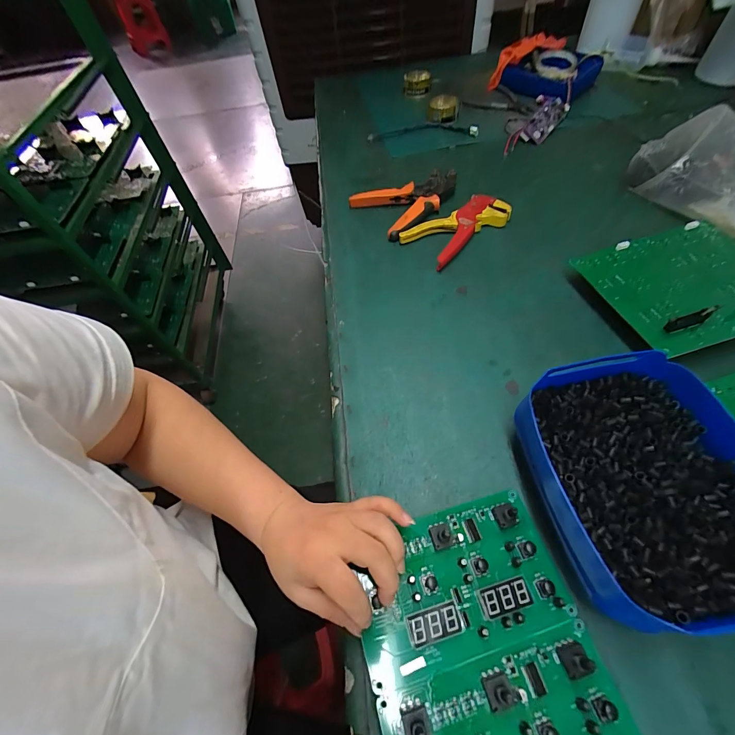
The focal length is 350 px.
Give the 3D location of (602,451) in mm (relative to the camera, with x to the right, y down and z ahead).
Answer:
(202, 72, 299)

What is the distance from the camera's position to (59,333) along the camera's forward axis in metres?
0.225

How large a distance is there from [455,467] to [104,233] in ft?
3.565

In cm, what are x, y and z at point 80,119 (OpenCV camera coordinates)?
(-80.7, -69.7, 97.8)

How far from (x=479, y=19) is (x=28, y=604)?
156.2cm

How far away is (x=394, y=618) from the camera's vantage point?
0.267 metres

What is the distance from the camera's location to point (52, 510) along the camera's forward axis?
163mm

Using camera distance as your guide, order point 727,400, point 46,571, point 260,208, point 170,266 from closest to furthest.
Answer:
point 46,571
point 727,400
point 170,266
point 260,208

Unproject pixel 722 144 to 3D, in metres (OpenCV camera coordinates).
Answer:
(0.505, -0.317, 0.495)

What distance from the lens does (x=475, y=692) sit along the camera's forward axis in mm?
244

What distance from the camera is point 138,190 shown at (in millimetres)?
1059

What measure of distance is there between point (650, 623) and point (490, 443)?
17.1 cm

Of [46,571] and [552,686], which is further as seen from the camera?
[552,686]

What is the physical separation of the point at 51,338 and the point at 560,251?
1.954 feet

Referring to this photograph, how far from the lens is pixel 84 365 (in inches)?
9.05

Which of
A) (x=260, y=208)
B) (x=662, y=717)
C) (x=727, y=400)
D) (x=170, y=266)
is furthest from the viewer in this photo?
(x=260, y=208)

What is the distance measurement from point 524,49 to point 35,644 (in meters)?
1.219

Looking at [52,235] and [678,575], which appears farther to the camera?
[52,235]

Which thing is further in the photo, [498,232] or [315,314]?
[315,314]

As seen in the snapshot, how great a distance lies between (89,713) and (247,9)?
154.1 centimetres

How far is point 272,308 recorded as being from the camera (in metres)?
1.577

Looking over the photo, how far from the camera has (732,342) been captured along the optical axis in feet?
1.249

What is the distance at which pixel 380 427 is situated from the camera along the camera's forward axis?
383mm
